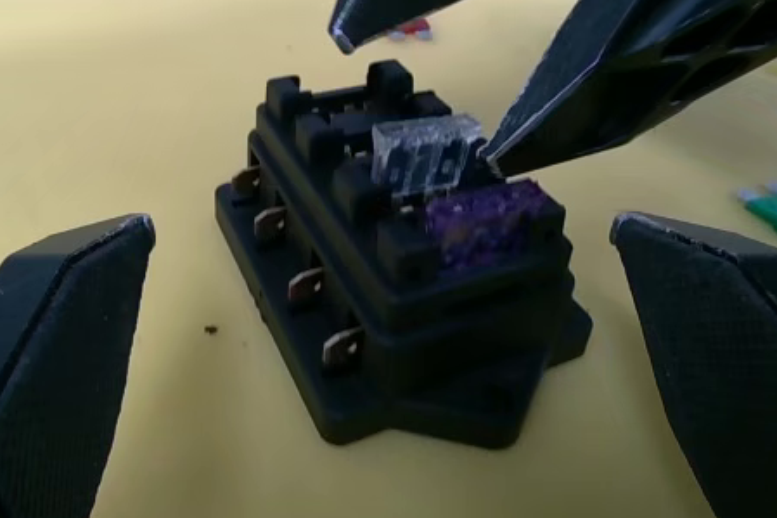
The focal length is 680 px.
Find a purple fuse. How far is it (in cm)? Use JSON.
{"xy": [481, 226], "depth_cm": 10.5}
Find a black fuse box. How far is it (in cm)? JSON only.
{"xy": [397, 338], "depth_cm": 10.4}
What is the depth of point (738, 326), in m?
0.073
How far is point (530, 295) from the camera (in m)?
0.110
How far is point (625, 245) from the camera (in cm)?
9.9
